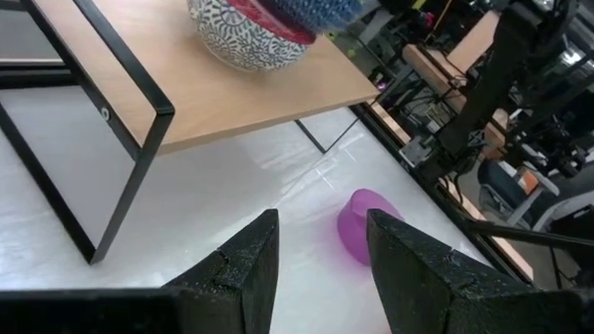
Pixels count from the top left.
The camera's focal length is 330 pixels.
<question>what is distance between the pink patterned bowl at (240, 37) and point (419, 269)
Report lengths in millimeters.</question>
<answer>Roughly 229 mm in a straight line.</answer>
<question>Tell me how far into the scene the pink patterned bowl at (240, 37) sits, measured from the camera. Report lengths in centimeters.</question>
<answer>About 25.2 cm from the camera.</answer>
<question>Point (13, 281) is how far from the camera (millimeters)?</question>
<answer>230 mm from the camera.</answer>
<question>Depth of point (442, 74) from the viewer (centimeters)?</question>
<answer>Approximately 211.9 cm.</answer>
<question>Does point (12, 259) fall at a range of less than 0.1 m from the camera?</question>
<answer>no</answer>
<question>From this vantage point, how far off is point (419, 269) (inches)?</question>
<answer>About 2.8 in from the camera.</answer>
